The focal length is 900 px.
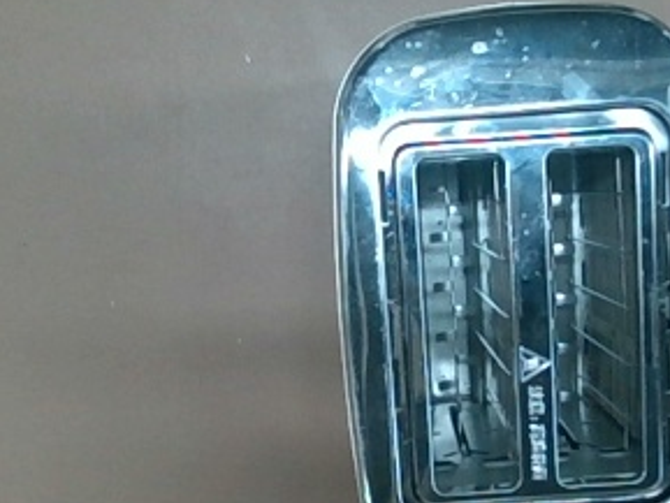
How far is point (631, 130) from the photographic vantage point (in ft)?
1.163

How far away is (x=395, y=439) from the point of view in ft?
1.207

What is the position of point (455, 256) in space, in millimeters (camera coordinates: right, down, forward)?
(62, 3, 454)

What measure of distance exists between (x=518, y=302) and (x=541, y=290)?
1.0cm

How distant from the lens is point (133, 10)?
21.37 inches

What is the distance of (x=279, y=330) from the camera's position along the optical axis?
1.805 feet

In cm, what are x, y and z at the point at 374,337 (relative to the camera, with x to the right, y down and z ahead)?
(1.6, 3.5, 36.5)

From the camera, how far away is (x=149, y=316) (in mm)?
553

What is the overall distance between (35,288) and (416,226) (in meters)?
0.288

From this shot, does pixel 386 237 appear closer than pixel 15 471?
Yes

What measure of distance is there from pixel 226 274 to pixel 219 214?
0.037 meters

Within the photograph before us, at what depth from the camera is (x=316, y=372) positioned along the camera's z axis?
551 millimetres

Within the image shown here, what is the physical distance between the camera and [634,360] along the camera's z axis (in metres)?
0.377

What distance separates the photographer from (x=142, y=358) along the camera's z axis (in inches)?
21.83

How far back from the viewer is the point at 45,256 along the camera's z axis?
1.816 feet

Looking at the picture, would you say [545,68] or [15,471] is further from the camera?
[15,471]

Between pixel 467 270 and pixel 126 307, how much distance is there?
0.709 feet

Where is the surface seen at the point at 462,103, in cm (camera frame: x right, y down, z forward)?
(5.1, -5.8, 35.7)

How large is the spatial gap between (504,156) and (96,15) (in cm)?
29.6

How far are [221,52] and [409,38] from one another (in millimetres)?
207

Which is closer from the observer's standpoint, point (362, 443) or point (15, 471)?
point (362, 443)
